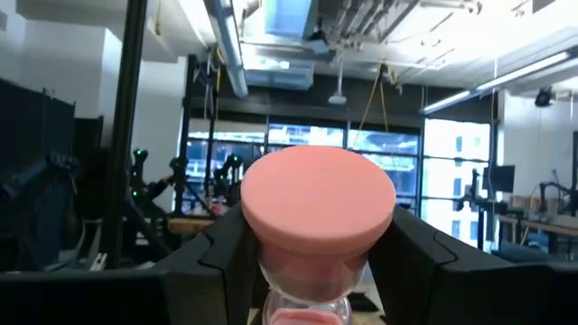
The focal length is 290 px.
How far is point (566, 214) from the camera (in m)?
2.80
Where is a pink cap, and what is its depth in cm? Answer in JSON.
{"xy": [318, 193], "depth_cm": 7.6}
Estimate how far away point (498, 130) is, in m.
4.62
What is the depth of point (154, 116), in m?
3.66
